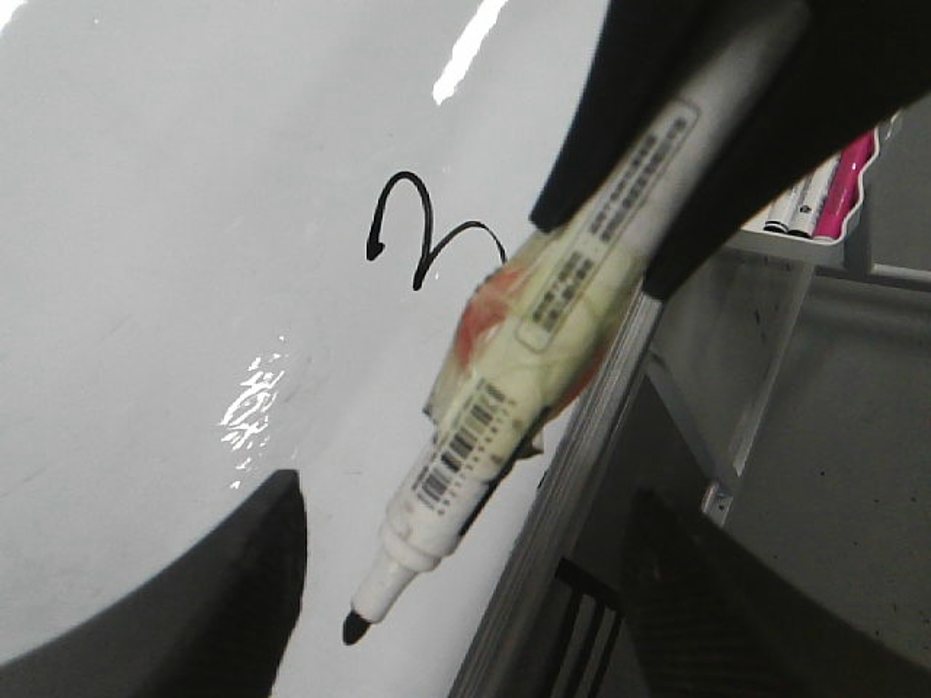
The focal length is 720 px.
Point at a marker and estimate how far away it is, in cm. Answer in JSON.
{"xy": [541, 319], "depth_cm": 11.8}
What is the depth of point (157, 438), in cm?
25.6
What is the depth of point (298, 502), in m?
0.101
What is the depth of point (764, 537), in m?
1.037
